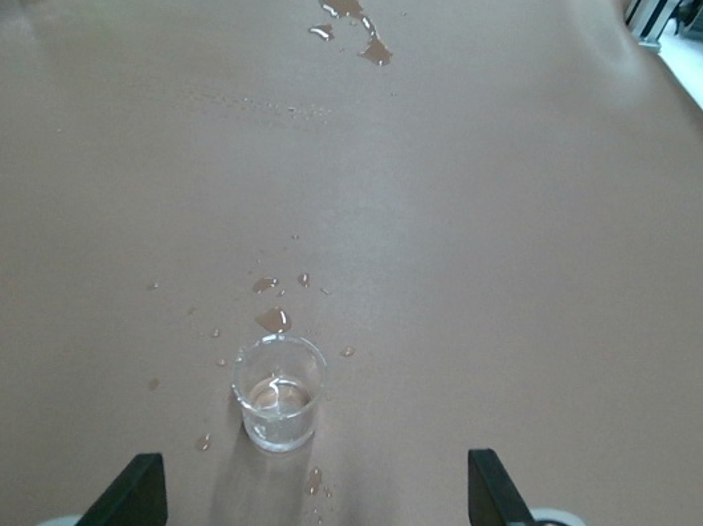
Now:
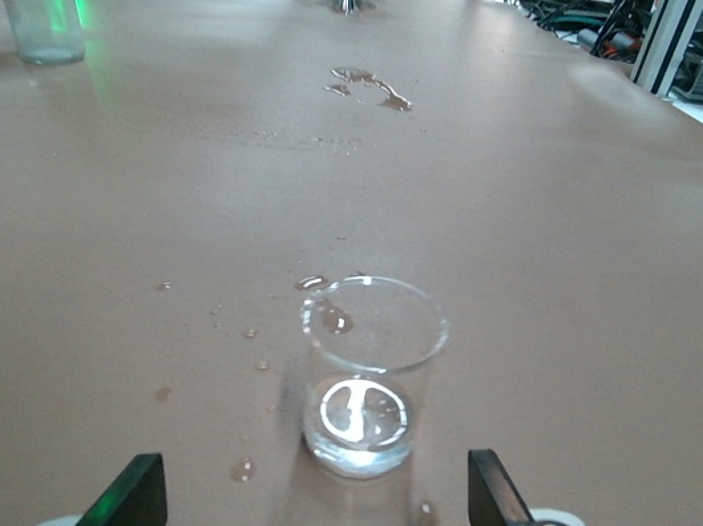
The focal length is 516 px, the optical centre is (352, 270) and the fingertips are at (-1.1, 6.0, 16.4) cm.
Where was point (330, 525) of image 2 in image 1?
[253, 483]
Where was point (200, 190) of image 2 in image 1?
[182, 178]
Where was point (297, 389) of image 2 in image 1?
[244, 383]
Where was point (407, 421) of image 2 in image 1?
[313, 412]
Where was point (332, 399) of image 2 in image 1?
[264, 396]
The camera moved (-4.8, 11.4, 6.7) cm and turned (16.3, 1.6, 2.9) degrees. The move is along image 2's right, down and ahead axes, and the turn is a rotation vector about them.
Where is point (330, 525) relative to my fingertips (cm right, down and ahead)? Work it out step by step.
Same point in image 1: (253, 483)
Lens distortion: small
Corrected for the turn = (253, 483) rotated by (-16.3, -1.6, -2.9) degrees = (235, 693)
Disparity in y = 693 - 525 = 168 px
Pixels from centre = 693 - 270 = 423 px
Depth = (focal length * move down - pixels from centre * move ahead) / disparity = (516 * 11.4 - 423 * 6.7) / 168 = (5882.4 - 2834.1) / 168 = 3048.3 / 168 = 18.1 cm
Right of the camera = (x - centre x) * depth / focal length = (330 - 352) * 18.1 / 516 = -0.8 cm
Down from the camera = (y - centre y) * depth / focal length = (525 - 270) * 18.1 / 516 = 8.9 cm
Offset = (right, down, depth) - fingertips = (-0.8, 8.9, 18.1) - (-1.1, 6.0, 16.4) = (0.3, 2.9, 1.7) cm
Would the fingertips close on that exact spot? no
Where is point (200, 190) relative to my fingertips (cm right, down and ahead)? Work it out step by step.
Same point in image 1: (182, 178)
Lens distortion: small
Corrected for the turn = (182, 178) rotated by (-16.3, -1.6, -2.9) degrees = (166, 335)
Disparity in y = 335 - 190 = 145 px
Pixels from centre = 335 - 270 = 65 px
Depth = (focal length * move down - pixels from centre * move ahead) / disparity = (516 * 11.4 - 65 * 6.7) / 145 = (5882.4 - 435.5) / 145 = 5446.9 / 145 = 37.6 cm
Right of the camera = (x - centre x) * depth / focal length = (200 - 352) * 37.6 / 516 = -11.1 cm
Down from the camera = (y - centre y) * depth / focal length = (190 - 270) * 37.6 / 516 = -5.8 cm
Offset = (right, down, depth) - fingertips = (-11.1, -5.8, 37.6) - (-1.1, 6.0, 16.4) = (-10.0, -11.8, 21.2) cm
Would the fingertips close on that exact spot? no
